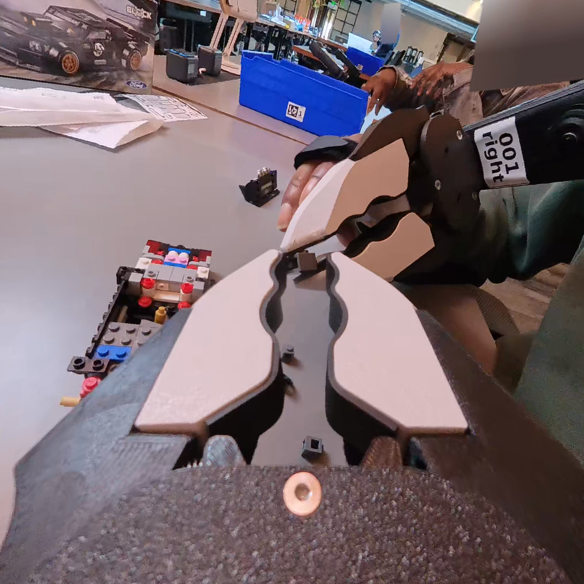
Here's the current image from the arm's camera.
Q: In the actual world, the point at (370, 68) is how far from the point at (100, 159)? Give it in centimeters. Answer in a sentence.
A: The straight-line distance between the point at (370, 68) and the point at (100, 159) is 273.2 centimetres.
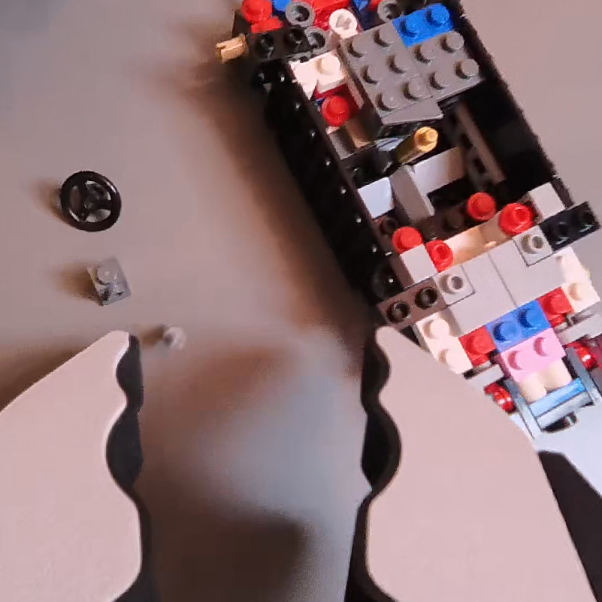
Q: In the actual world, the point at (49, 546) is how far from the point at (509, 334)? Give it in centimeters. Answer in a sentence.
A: The straight-line distance between the point at (49, 546) and the point at (509, 334) is 11.9 centimetres.
